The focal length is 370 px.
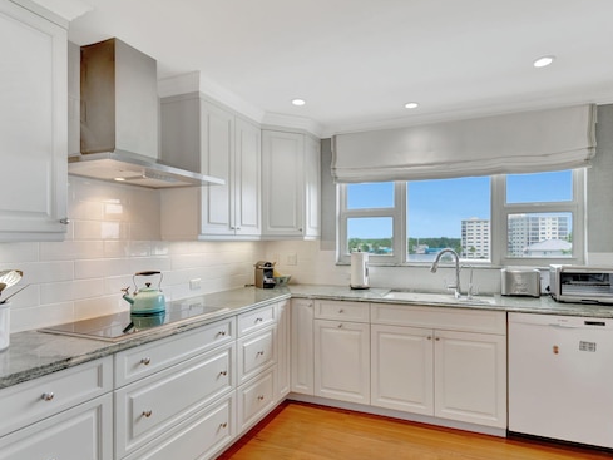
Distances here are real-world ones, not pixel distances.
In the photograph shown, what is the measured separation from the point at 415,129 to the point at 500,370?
6.54 feet

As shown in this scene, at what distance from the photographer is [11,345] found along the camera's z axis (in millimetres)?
1655

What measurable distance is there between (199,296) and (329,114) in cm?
182

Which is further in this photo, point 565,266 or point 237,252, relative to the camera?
point 237,252

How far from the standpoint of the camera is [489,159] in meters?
2.84

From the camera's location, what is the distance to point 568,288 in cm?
233

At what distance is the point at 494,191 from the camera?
2.98 metres

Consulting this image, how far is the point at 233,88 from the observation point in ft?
8.80

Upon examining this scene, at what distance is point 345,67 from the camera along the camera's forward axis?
2284 mm

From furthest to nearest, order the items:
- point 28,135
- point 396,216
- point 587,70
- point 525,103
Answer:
point 396,216 → point 525,103 → point 587,70 → point 28,135

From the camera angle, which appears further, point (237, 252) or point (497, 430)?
point (237, 252)

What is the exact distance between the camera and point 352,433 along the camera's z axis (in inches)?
99.2

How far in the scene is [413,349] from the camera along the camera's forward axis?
8.45 feet

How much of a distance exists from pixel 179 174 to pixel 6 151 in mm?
747

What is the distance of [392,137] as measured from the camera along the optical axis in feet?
10.5

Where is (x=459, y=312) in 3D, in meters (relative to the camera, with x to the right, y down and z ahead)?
(1.06, 0.57, 2.44)

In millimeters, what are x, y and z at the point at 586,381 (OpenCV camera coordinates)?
(1722, 935, 2092)

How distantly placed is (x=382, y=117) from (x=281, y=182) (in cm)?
104

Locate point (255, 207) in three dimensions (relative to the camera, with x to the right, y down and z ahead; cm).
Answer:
(-41, -18, 307)

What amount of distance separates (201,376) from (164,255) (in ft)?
3.17

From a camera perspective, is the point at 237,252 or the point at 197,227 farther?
the point at 237,252

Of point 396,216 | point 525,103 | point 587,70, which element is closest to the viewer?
point 587,70

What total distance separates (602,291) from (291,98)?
2.53 metres
